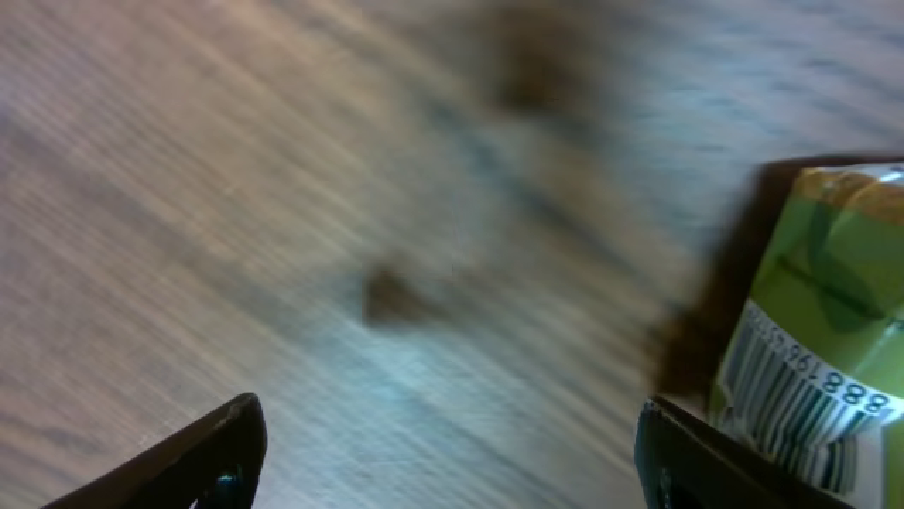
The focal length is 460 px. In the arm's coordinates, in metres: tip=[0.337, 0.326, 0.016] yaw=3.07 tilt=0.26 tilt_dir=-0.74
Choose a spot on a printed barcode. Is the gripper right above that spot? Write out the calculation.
Printed barcode: at (801, 409)
Going straight down, the gripper lands at: (464, 370)
Error right in the picture ≈ 0.060 m
Error up in the picture ≈ 0.015 m, ignoring height (the point only appears below the landing spot because of the viewpoint)
Picture right, in the arm's axes = (cos(yaw), sin(yaw)) = (cos(3.07), sin(3.07)) = (-0.997, 0.072)
Picture up, in the arm's axes = (-sin(yaw), cos(yaw)) = (-0.072, -0.997)
Move = error right · picture right + error up · picture up = 0.060 · (-0.997, 0.072) + 0.015 · (-0.072, -0.997) = (-0.061, -0.011) m
Goal = tip + move = (0.337, 0.326) + (-0.061, -0.011) = (0.276, 0.315) m
Length of the move = √((-0.061)² + (-0.011)²) = 0.062 m
Lined up (within 0.02 m)? 0.062 ≥ 0.02, so no
